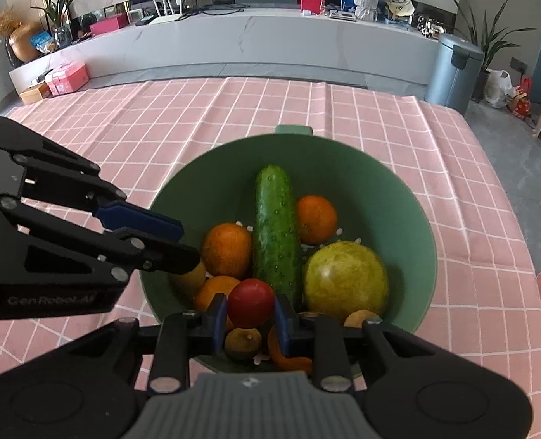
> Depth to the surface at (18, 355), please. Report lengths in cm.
17.7
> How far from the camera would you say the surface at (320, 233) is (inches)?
9.2
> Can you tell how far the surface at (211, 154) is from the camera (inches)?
8.7
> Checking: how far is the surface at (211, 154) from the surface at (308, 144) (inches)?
3.1
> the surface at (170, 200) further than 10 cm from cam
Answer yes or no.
yes
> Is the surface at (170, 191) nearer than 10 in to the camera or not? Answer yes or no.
yes
